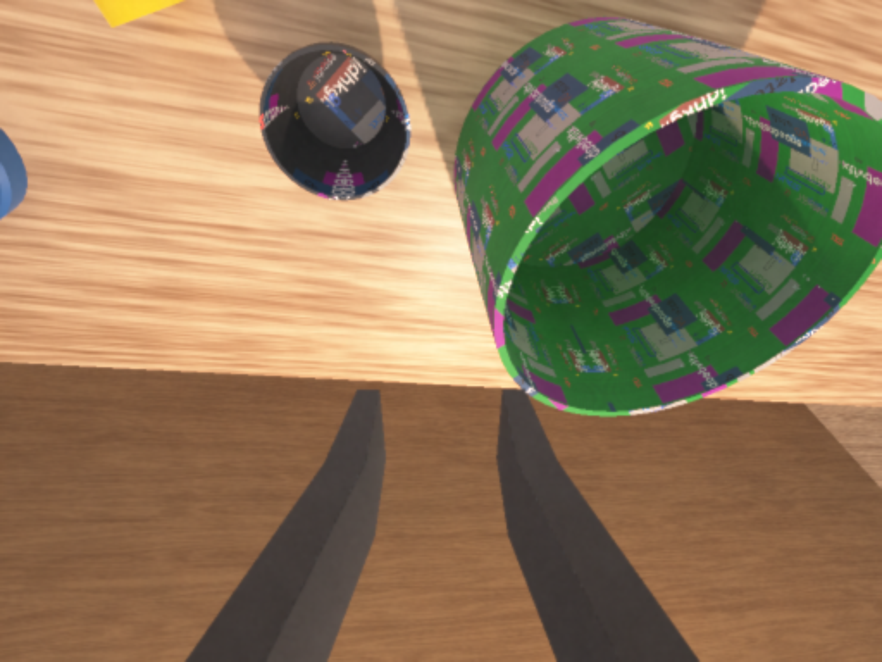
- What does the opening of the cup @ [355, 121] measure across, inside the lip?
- 7.2 cm
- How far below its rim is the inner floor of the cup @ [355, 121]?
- 4.8 cm
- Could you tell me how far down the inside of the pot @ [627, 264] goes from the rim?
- 14.6 cm
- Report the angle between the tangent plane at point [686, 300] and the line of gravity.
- 1 degree
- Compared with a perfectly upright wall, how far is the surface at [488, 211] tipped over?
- 1 degree
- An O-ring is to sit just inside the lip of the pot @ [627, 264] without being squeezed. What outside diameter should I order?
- 17.0 cm
